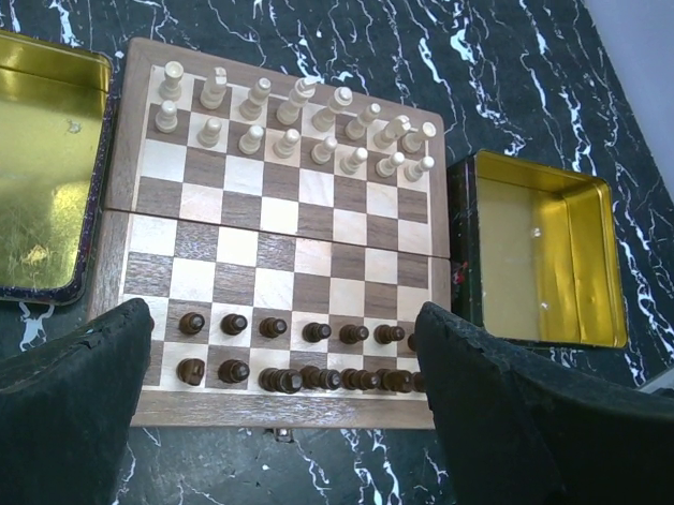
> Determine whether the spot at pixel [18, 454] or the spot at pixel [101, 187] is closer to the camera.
The spot at pixel [18, 454].
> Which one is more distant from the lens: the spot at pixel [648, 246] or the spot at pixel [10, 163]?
The spot at pixel [648, 246].
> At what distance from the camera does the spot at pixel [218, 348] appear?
Roughly 0.321 m.
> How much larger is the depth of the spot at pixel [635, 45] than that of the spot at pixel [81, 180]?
Roughly 0.307 m.
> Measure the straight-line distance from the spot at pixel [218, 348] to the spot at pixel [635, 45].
Roughly 0.648 m.
